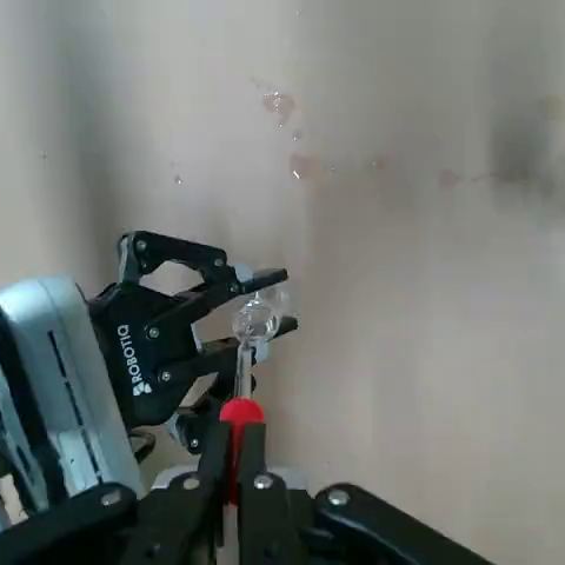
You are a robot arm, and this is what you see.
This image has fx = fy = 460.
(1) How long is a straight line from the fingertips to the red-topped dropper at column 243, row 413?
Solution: Distance is 1.2 cm.
